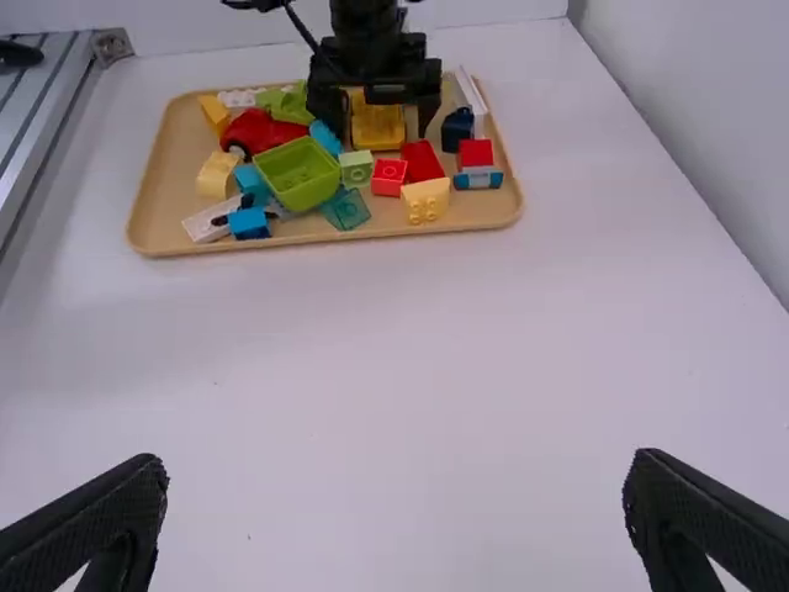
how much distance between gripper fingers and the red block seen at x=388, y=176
The fingertips are 0.406 meters from the red block seen at x=388, y=176.
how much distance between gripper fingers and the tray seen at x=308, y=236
The fingertips are 0.369 meters from the tray seen at x=308, y=236.
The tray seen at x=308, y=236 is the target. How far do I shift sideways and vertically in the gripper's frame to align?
The sideways and vertical offset from the gripper's axis to the tray seen at x=308, y=236 is 0.082 meters left and 0.066 meters down.
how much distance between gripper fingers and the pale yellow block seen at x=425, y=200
The fingertips are 0.372 meters from the pale yellow block seen at x=425, y=200.
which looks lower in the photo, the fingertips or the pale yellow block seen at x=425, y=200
In the photo, the fingertips appear lower than the pale yellow block seen at x=425, y=200.
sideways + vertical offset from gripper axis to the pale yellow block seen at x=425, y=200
In the end effector's frame, pointing the fingers straight at the pale yellow block seen at x=425, y=200 calls for a shift of 0.025 meters right and 0.037 meters down.
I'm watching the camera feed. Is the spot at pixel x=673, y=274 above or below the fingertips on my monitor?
In the image, the spot at pixel x=673, y=274 is above the fingertips.
